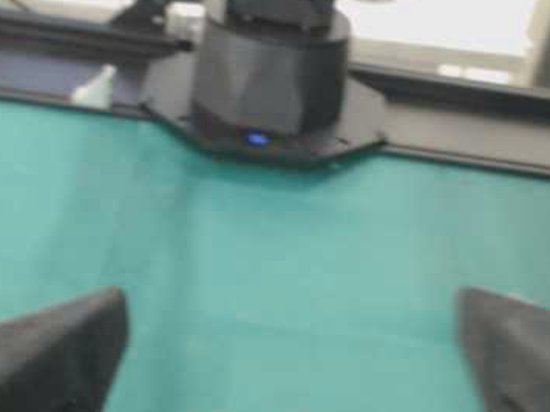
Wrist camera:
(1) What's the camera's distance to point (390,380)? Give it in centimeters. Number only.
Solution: 57.9
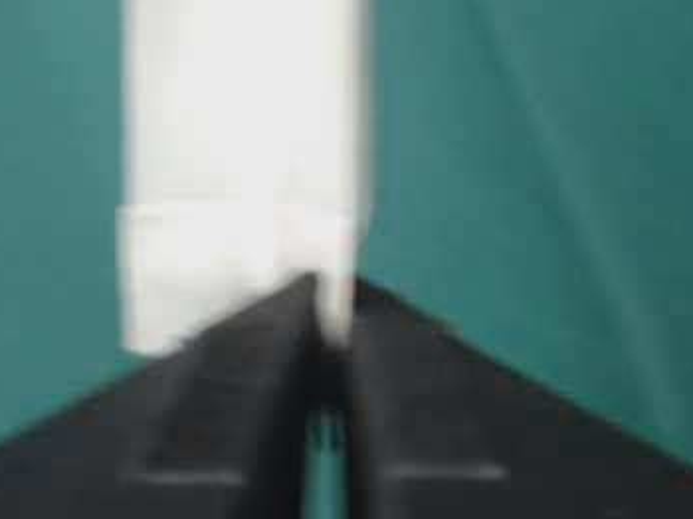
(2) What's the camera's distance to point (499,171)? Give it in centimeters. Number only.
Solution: 28.3
